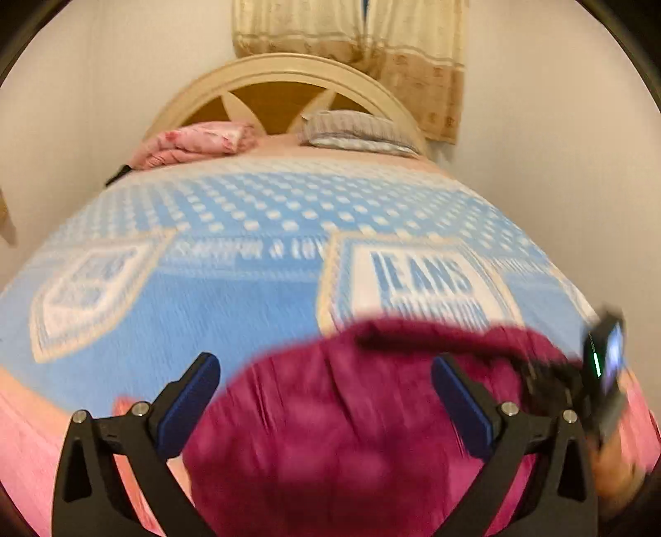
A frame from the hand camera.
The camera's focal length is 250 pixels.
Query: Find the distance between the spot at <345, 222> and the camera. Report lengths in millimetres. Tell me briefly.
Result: Approximately 506 mm.
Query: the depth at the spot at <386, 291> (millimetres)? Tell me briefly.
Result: Approximately 357 mm.
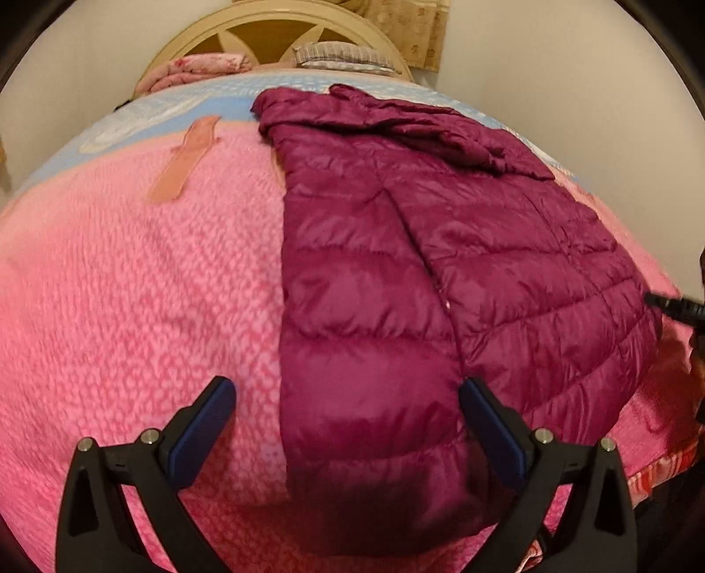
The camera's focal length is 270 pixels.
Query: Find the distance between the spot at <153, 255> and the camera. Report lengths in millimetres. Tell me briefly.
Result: Approximately 127 mm.
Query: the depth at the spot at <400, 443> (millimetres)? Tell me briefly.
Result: Approximately 89 mm.
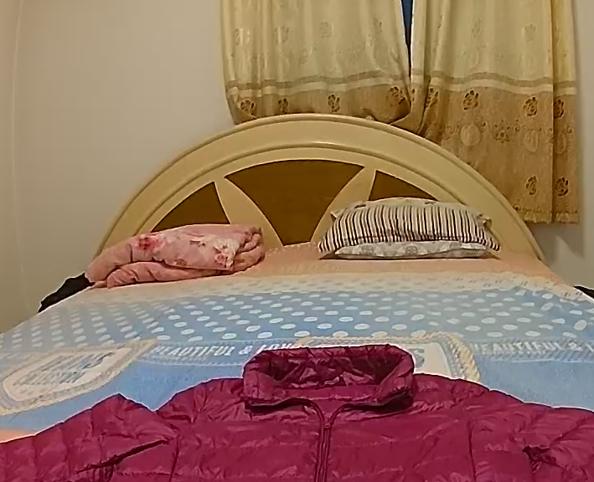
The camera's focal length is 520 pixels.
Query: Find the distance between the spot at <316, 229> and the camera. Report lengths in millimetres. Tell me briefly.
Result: Approximately 2074 mm.
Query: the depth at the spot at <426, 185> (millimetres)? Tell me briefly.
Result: Approximately 1977 mm.
